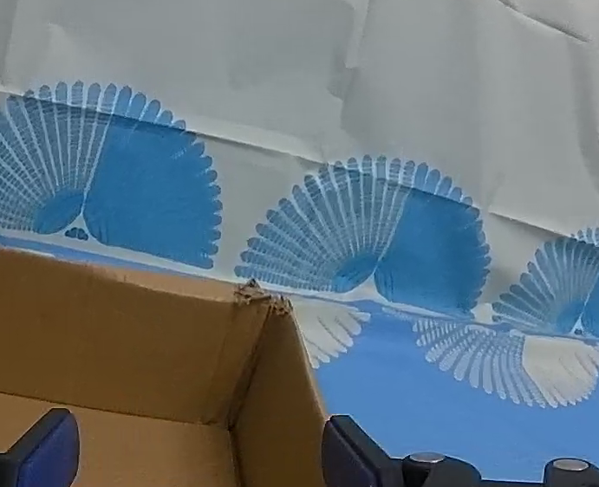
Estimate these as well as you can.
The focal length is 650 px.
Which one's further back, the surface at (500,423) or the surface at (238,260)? The surface at (238,260)
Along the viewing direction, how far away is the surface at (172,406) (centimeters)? 39.9 centimetres
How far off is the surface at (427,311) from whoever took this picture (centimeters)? 69.4 centimetres
